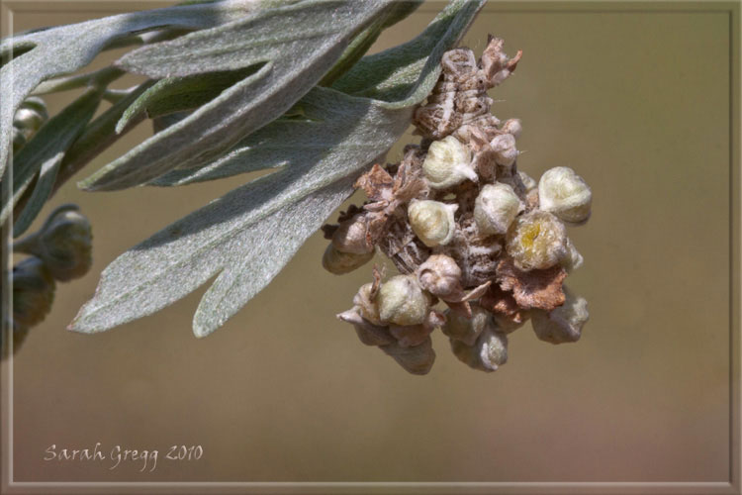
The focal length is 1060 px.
Need depth of the flower bud cluster at (x=462, y=233) from the camera. Roughly is fine. Reply in plain English. 6 cm or so.
Please compute the straight-line distance between the flower bud cluster at (x=462, y=233) and the surface at (x=37, y=148). Roughly is fine. Reply in plain English. My estimate is 3 cm.
What distance separates the brown dried plant fragment at (x=532, y=285) from the camera? Roughly is fine. Reply in plain English. The brown dried plant fragment at (x=532, y=285) sits about 6 cm away.
Depth estimate for the surface at (x=424, y=284), please. Roughly is fine. Reply in plain English. 6 cm, roughly.
Report the point-to-point distance between the brown dried plant fragment at (x=532, y=285) and the surface at (x=228, y=207). Roughly is fine. Reply in plain English. approx 2 cm
Checking: how far is the surface at (x=37, y=148) from my camera right now? Roughly is fine. Reply in plain English. Looks like 7 cm.
